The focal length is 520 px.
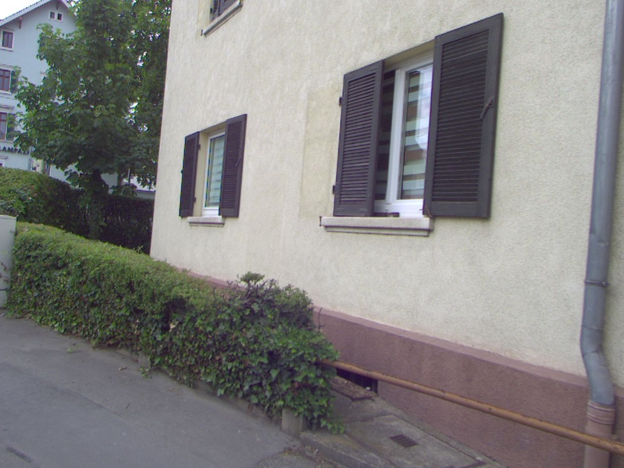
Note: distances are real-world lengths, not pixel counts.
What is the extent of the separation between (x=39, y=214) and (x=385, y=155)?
7273mm

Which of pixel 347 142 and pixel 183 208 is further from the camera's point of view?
pixel 183 208

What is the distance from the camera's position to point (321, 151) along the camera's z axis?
5.23m

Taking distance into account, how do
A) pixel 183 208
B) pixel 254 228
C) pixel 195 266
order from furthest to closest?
pixel 183 208
pixel 195 266
pixel 254 228

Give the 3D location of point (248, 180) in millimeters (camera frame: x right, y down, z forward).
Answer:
(-821, -666, 6631)

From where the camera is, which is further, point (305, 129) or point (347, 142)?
point (305, 129)

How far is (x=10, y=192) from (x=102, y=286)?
5.55 metres

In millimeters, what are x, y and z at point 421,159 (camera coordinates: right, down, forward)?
(909, -600, 4441)

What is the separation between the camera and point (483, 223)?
3.57m

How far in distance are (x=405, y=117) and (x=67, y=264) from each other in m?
3.51

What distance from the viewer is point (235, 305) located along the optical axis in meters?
6.43

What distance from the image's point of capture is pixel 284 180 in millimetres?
5817

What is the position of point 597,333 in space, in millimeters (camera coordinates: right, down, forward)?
(1450, 490, 2777)

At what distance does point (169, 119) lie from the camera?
9.64 meters

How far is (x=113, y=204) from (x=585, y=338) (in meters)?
11.4

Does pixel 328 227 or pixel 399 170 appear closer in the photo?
pixel 399 170

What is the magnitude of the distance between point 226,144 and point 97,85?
4460 mm

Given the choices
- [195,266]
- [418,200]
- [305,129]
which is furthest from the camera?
[195,266]

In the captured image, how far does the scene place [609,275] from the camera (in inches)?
109

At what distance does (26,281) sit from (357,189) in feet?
12.2

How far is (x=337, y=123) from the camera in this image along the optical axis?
504 centimetres

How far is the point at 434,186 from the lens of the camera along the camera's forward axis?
390 cm

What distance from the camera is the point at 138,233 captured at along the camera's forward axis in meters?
12.7
